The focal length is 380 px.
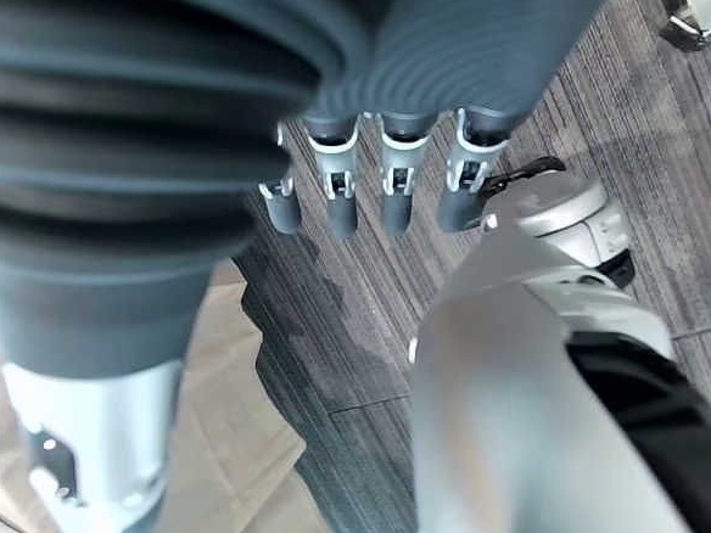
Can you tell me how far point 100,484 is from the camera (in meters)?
0.074

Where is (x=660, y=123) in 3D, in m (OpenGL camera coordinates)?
(0.378, 0.176, -0.507)

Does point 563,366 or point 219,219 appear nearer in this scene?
point 219,219

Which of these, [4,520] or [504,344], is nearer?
[504,344]

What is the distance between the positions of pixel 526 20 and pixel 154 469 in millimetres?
124

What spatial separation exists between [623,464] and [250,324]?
60.5 cm

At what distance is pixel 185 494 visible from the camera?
0.491m

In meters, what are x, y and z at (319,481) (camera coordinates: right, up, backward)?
(-0.098, -0.595, -1.019)

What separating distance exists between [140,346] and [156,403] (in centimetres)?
1.8

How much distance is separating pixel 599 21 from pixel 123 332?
2.084 ft

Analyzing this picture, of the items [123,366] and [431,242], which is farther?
[431,242]

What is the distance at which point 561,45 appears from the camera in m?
0.098

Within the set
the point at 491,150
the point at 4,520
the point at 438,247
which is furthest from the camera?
the point at 438,247

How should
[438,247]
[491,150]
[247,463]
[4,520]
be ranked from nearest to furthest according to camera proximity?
[491,150]
[4,520]
[247,463]
[438,247]

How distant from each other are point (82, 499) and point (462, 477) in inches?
4.75

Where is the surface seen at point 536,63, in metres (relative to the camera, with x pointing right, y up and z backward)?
(0.045, 0.050, -0.102)

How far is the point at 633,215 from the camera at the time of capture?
0.548m

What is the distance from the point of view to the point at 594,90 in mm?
525

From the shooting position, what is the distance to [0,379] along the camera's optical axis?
0.408 m

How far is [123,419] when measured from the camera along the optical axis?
0.229 ft

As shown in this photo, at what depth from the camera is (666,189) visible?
1.717 feet

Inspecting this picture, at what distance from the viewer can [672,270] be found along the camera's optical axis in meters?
0.546

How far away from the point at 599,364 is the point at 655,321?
9.2cm
